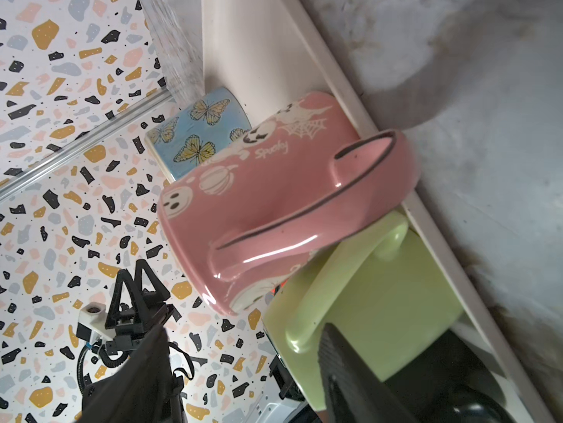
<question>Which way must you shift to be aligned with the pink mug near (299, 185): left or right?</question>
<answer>Right</answer>
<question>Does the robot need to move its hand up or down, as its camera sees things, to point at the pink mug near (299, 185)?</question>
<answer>Up</answer>
